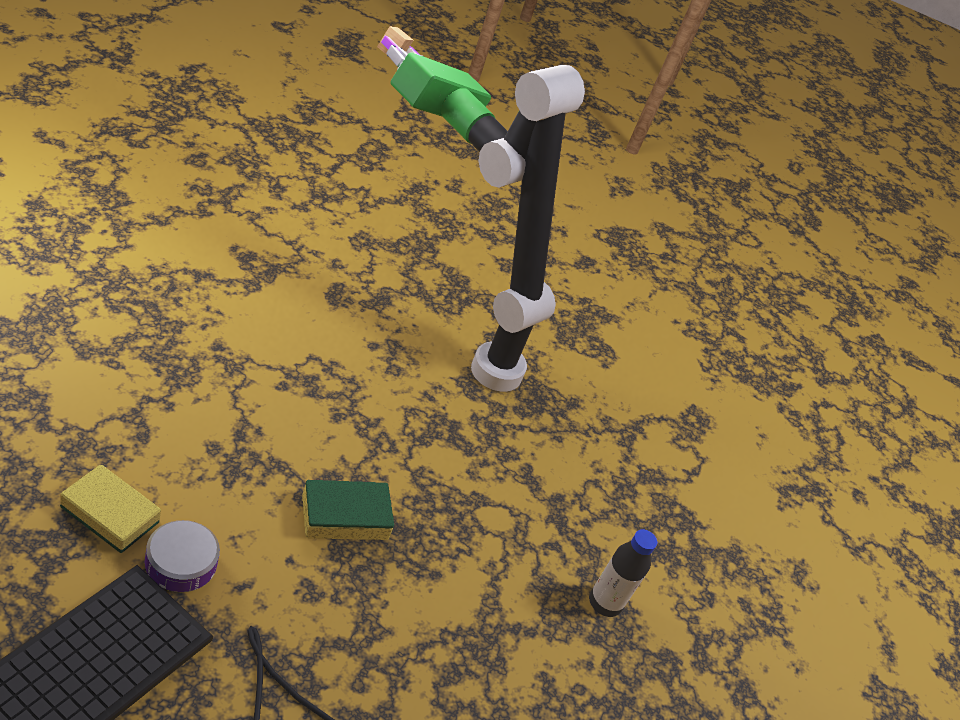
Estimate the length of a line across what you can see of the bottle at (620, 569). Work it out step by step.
Real size ≈ 4.6 cm
Endpoints: (609, 562), (640, 582)
Size in pixels = sqrt((640 - 609)^2 + (582 - 562)^2) = 37 px
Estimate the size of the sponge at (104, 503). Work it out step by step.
Real size ≈ 10.7 cm
Endpoints: (76, 482), (144, 534)
Size in pixels = sqrt((144 - 76)^2 + (534 - 482)^2) = 86 px
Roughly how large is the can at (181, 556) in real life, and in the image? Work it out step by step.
Real size ≈ 8.3 cm
Endpoints: (145, 556), (218, 556)
Size in pixels = 218 - 145 = 73 px
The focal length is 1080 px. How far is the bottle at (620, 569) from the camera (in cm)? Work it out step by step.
Distance from the camera = focal length * real size / size in pixels = 1080 * 4.6 / 37 = 134.3 cm
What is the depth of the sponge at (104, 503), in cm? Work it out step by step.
Distance from the camera = focal length * real size / size in pixels = 1080 * 10.7 / 86 = 134.4 cm
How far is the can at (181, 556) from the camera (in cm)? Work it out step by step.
Distance from the camera = focal length * real size / size in pixels = 1080 * 8.3 / 73 = 122.8 cm
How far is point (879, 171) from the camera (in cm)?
260.5
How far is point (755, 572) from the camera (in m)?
1.57
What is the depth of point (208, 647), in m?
1.25
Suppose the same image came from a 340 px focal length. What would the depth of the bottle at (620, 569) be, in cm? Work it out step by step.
Distance from the camera = focal length * real size / size in pixels = 340 * 4.6 / 37 = 42.3 cm
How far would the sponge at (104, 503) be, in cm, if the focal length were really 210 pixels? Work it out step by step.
Distance from the camera = focal length * real size / size in pixels = 210 * 10.7 / 86 = 26.1 cm
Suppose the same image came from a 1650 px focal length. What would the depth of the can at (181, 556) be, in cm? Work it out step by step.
Distance from the camera = focal length * real size / size in pixels = 1650 * 8.3 / 73 = 187.6 cm
